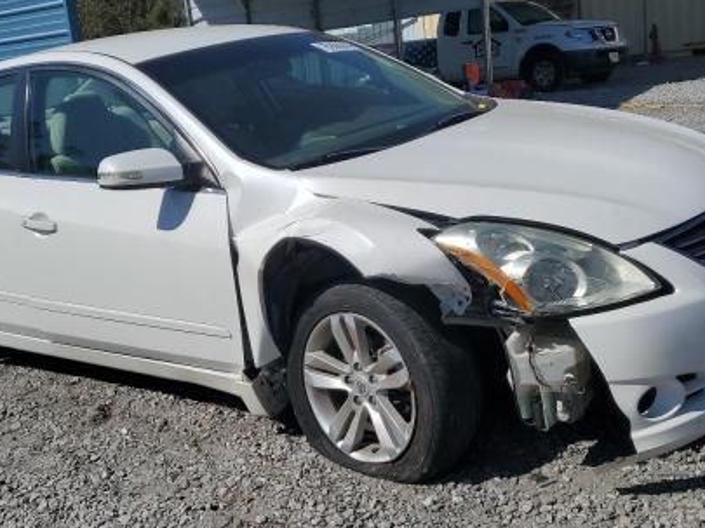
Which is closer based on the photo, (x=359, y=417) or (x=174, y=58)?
(x=359, y=417)

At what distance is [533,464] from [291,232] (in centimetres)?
119

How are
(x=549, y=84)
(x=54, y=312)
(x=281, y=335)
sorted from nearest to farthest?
(x=281, y=335)
(x=54, y=312)
(x=549, y=84)

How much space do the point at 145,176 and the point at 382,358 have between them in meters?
1.12

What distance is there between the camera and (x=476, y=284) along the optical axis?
122 inches

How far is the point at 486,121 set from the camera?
415 centimetres

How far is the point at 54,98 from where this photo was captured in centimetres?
432

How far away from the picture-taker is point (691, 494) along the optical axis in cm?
314

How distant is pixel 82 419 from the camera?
438cm

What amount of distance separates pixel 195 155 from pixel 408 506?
154 centimetres

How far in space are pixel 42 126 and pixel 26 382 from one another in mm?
1416

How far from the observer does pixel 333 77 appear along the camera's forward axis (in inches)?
174

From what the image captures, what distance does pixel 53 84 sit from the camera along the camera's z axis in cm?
434

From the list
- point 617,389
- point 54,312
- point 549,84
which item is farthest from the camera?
point 549,84

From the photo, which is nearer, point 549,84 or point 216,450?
point 216,450

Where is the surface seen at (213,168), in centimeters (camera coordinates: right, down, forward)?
(-53, -37, 366)

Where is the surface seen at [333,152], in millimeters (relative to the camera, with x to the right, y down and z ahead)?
(-75, -432, 3731)

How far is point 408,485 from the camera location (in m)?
3.39

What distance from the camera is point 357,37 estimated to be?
78.9 ft

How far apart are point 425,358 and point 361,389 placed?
346 millimetres

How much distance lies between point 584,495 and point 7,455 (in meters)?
2.42

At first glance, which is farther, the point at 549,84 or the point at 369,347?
the point at 549,84

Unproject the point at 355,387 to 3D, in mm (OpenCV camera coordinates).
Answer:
(11, 437, 3409)
